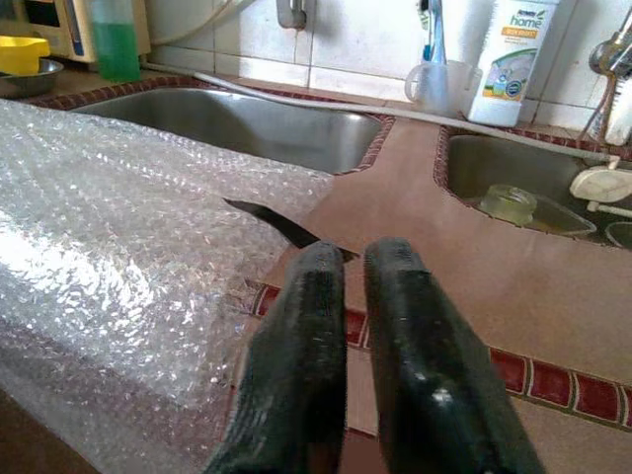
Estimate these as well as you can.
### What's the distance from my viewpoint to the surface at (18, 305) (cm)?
23.1 cm

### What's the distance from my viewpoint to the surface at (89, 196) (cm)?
25.3 cm

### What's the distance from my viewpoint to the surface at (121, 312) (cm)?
20.7 cm

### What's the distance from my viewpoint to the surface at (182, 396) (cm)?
20.3 cm

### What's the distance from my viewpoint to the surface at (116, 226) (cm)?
22.9 cm

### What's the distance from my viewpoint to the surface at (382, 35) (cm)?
64.5 cm

